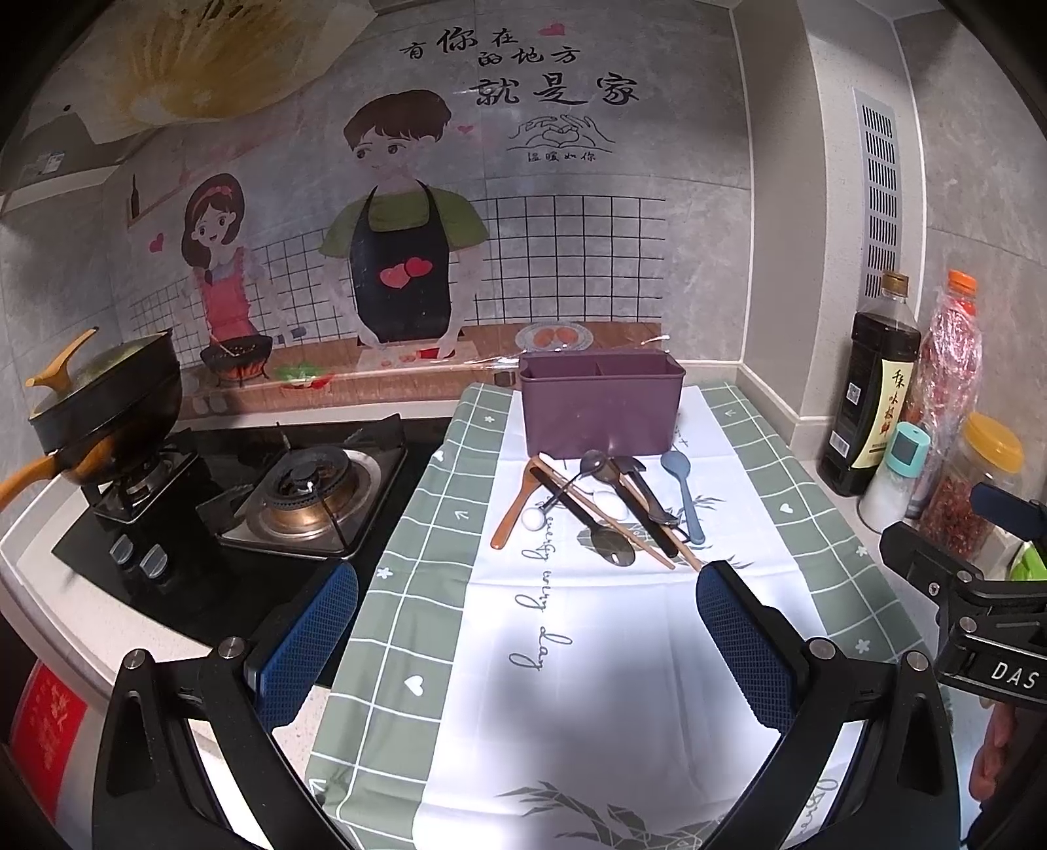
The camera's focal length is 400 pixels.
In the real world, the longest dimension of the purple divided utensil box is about 18.0 centimetres.
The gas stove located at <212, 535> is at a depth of 35.5 centimetres.
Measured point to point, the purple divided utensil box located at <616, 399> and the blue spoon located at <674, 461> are 10.5 centimetres apart.
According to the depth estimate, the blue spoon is 45.6 centimetres from the camera.
